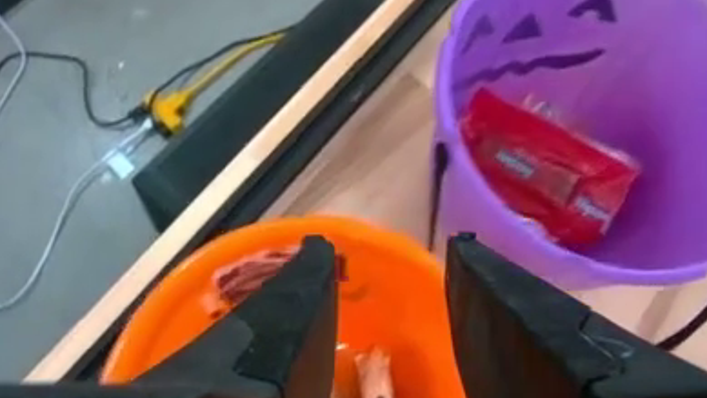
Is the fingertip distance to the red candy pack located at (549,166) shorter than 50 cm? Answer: yes
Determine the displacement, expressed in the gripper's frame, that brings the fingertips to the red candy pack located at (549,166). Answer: right by 12.5 cm, then down by 7.9 cm, then forward by 26.0 cm
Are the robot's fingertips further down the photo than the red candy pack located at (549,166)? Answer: yes
